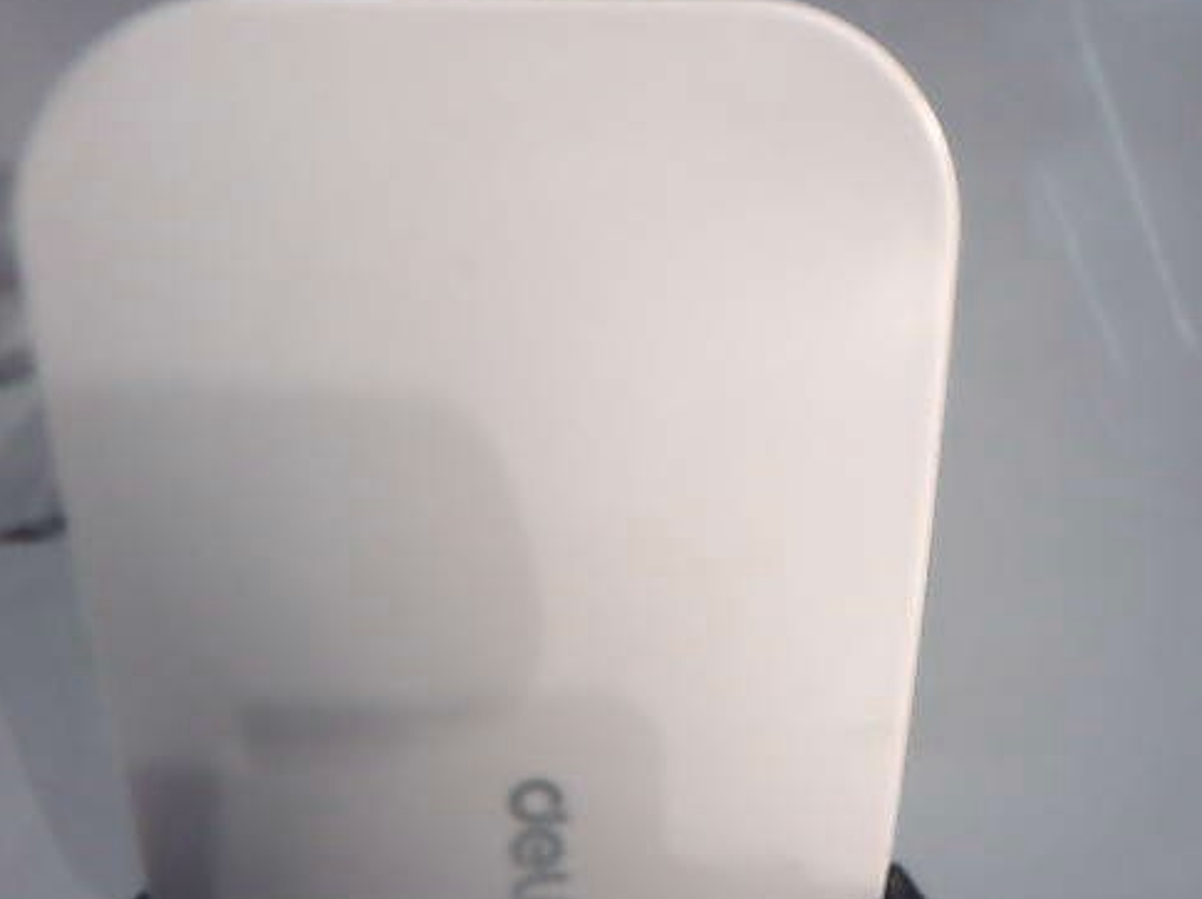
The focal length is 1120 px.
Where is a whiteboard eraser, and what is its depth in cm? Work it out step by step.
Position in the image: (491, 481)
Edge pixels: (70, 532), (930, 532)
Span in pixels = 930 - 70 = 860 px
Physical span ~ 6.3 cm
Distance from the camera = focal length * physical span / span in pixels = 1120 * 6.3 / 860 = 8.2 cm
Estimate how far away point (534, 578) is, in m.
0.085
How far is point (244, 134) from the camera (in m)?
0.073
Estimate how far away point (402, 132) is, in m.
0.074
